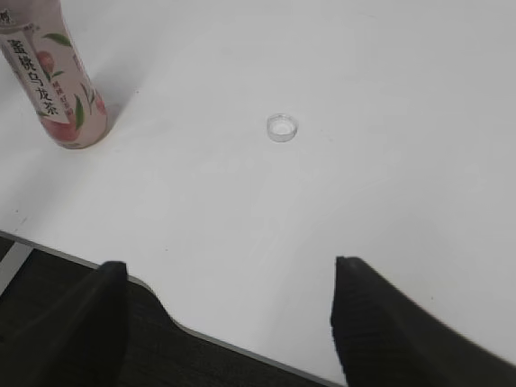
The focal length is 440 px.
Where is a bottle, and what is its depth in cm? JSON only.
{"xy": [29, 31], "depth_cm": 34.3}
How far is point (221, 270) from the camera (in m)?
0.368
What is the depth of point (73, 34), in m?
0.561
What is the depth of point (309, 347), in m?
0.329
